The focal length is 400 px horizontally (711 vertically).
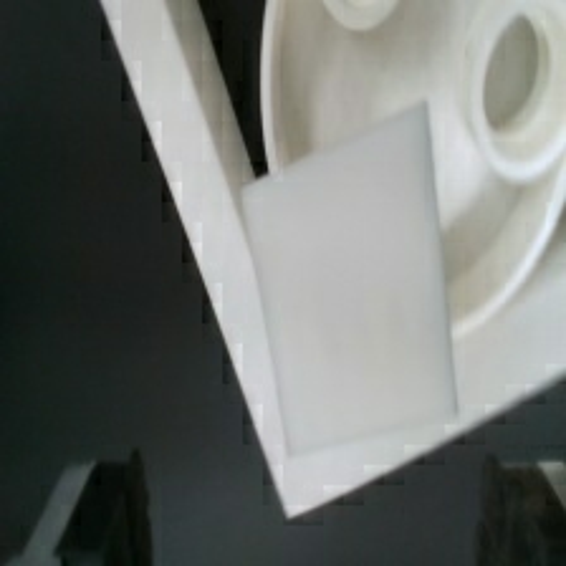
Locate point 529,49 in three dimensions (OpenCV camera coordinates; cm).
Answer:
(8.2, -4.4, 13.6)

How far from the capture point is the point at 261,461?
20.6 centimetres

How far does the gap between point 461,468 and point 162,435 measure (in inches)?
5.89

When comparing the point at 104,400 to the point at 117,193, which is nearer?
the point at 117,193

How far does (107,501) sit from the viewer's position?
74 mm

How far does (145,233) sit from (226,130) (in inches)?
2.27

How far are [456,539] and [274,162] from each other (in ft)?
0.466

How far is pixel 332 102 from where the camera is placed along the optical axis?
15.1cm

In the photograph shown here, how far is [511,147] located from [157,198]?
0.466ft

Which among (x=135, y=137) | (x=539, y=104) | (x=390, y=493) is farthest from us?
(x=390, y=493)

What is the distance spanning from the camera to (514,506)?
7.4 centimetres

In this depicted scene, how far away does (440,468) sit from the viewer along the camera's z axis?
0.191 meters

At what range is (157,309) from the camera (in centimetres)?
19.4

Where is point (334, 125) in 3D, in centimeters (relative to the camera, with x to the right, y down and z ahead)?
(1.8, -3.3, 15.3)

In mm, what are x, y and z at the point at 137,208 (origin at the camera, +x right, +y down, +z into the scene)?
(-68, -18, 183)

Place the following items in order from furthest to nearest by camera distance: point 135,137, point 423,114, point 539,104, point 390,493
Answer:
1. point 390,493
2. point 135,137
3. point 539,104
4. point 423,114

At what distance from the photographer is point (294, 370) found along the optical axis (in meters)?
0.085

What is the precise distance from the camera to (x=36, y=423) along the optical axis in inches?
8.76

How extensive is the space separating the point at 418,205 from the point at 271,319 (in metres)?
0.032

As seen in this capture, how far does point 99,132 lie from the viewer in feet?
0.583

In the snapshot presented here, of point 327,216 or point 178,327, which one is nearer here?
point 327,216

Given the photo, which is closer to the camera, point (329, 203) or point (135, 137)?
point (329, 203)
